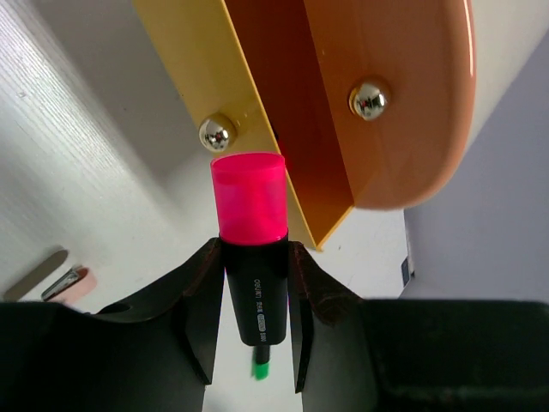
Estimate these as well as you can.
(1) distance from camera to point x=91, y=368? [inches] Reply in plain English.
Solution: From where the picture was taken, point x=91, y=368 is about 1.2 inches away.
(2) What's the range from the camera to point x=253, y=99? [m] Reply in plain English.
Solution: The distance from the camera to point x=253, y=99 is 0.174 meters.
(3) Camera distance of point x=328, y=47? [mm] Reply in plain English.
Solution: The distance between the lens and point x=328, y=47 is 178 millimeters.
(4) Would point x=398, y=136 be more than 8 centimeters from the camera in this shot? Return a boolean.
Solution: True
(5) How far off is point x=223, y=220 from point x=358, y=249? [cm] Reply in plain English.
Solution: Taking depth into account, point x=358, y=249 and point x=223, y=220 are 58.0 centimeters apart.
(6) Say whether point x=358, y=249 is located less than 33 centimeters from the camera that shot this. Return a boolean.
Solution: False
